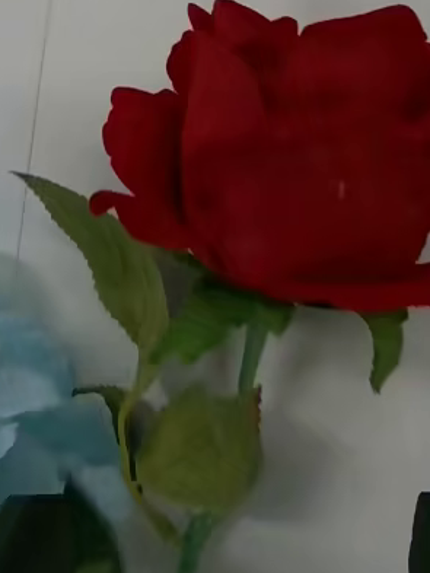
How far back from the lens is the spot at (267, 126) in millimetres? 105
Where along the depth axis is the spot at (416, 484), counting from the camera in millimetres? 159
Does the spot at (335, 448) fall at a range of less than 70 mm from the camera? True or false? False
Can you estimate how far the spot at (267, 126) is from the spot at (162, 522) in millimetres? 122
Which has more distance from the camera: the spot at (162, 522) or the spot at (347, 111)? spot at (162, 522)
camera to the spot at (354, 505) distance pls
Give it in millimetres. 166
